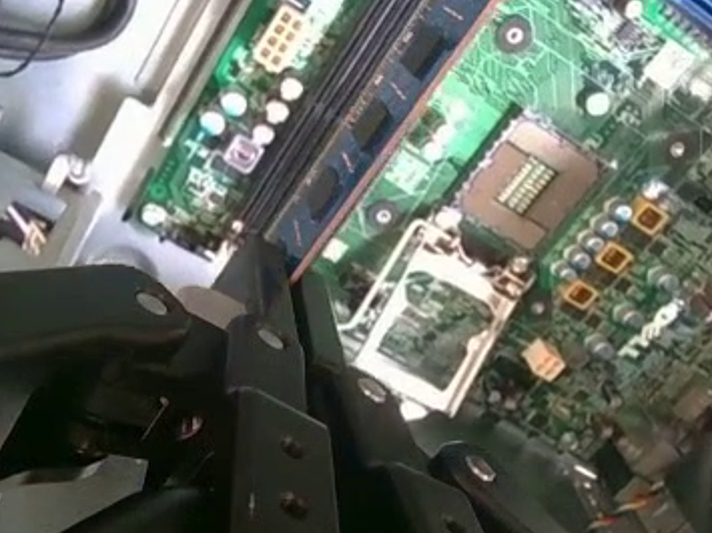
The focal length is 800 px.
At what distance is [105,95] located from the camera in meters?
0.281

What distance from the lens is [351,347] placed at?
1.003ft

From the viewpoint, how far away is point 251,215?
285 millimetres

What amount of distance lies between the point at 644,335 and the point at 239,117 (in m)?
0.185

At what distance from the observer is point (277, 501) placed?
0.080 meters

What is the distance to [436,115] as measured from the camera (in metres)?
0.285

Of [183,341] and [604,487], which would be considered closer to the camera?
[183,341]

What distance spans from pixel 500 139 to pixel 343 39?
2.59 inches

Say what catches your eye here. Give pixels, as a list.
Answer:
- ram [420,65]

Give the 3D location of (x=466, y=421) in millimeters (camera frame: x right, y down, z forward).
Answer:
(46, 66, 343)

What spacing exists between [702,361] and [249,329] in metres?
0.274

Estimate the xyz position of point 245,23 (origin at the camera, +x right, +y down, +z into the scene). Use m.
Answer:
(-0.037, -0.080, 0.263)

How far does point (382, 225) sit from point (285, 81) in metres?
0.068

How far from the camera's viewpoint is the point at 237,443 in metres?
0.087

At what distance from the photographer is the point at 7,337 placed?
83mm

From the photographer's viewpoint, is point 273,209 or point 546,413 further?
point 546,413

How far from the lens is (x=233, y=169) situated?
11.12 inches

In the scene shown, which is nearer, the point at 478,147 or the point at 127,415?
the point at 127,415
